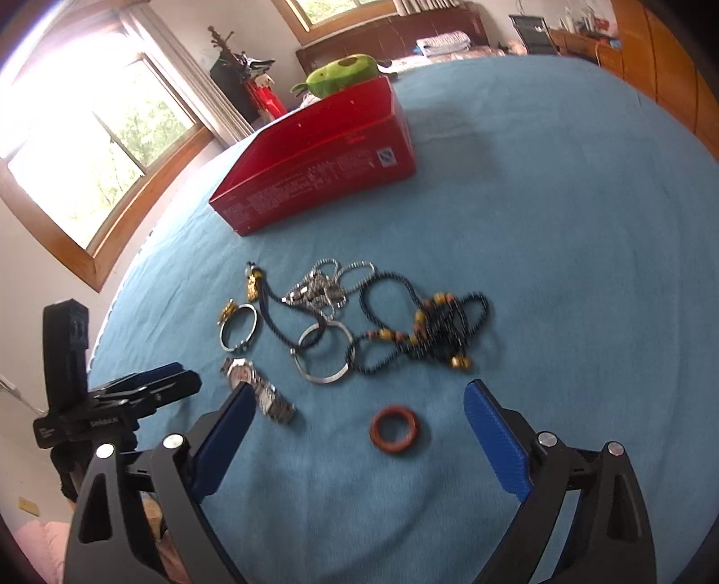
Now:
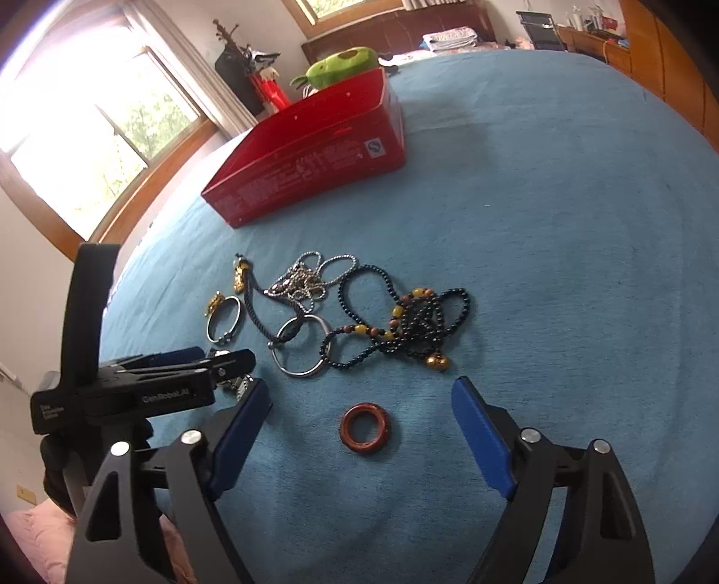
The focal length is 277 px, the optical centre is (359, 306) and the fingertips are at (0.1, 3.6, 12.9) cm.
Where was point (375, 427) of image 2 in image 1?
[404, 428]
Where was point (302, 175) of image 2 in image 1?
[313, 183]
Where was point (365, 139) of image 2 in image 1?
[376, 148]
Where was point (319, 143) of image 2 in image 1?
[331, 151]
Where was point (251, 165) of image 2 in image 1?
[261, 173]
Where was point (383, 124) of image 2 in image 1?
[395, 133]
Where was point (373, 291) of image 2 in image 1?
[395, 298]
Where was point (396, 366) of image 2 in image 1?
[421, 369]
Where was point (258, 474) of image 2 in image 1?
[285, 481]
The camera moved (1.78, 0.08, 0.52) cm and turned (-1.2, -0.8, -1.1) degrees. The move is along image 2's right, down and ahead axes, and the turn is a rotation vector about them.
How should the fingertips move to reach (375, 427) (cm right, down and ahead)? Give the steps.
Match in image 1: (404, 428)
Lens distortion: too large to triangulate
Estimated depth ≈ 14.3 cm
Right of the camera ≈ 0.9 cm
Down from the camera ≈ 6.7 cm
Offset = (right, down, depth) - fingertips = (0.9, 6.7, 14.3) - (0.1, 3.6, 12.9) = (0.8, 3.1, 1.4) cm
Between the fingers? no
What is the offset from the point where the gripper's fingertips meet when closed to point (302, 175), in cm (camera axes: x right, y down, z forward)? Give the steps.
Match in image 1: (313, 183)
Lens distortion: too large to triangulate
Estimated depth ≈ 26.0 cm
Right of the camera ≈ -5.9 cm
Down from the camera ≈ -13.6 cm
Offset = (right, down, depth) - fingertips = (-5.9, -13.6, 26.0) - (0.1, 3.6, 12.9) = (-6.0, -17.2, 13.1) cm
Between the fingers? no
